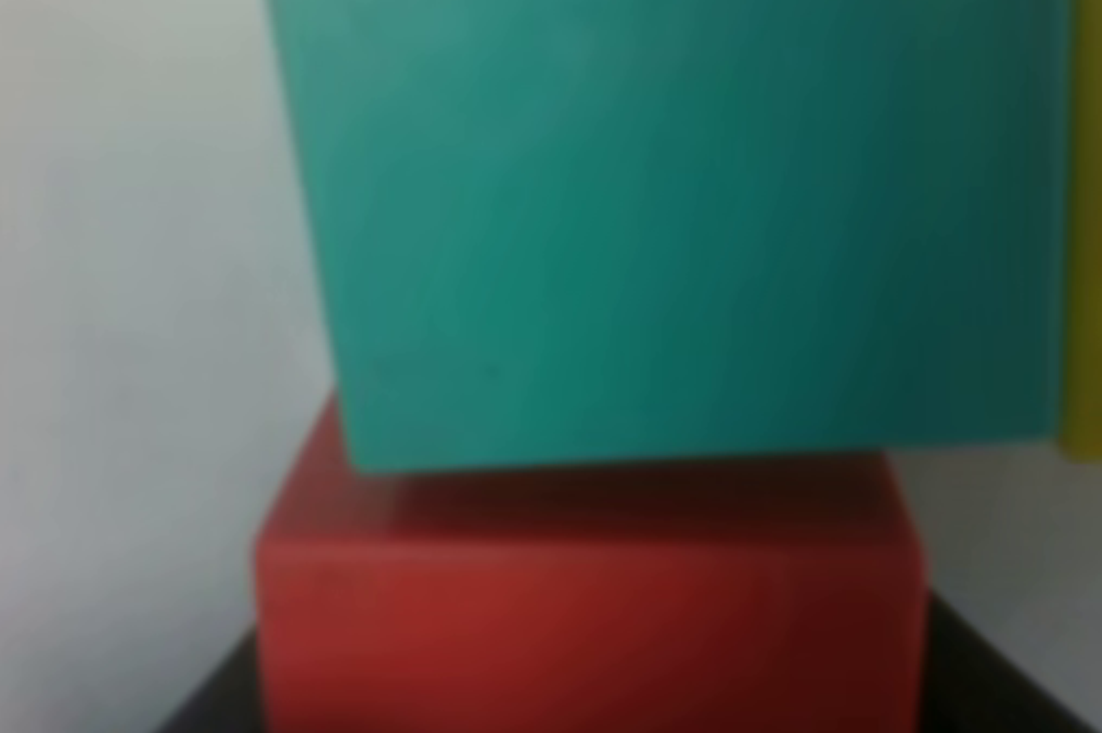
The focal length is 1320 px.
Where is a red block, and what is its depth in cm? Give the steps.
Location: (656, 636)
Opposite edges: (261, 609), (923, 609)
Span in the image = 923 - 261 = 662 px
True span ≈ 4.3 cm
Distance from the camera = focal length * true span / span in the image = 1320 * 4.3 / 662 = 8.6 cm
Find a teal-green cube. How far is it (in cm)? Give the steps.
Location: (675, 63)
Opposite edges: (296, 120), (1066, 120)
Span in the image = 1066 - 296 = 770 px
True span ≈ 3.9 cm
Distance from the camera = focal length * true span / span in the image = 1320 * 3.9 / 770 = 6.7 cm
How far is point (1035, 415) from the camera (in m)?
0.073
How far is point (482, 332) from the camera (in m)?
0.072
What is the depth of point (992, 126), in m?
0.068
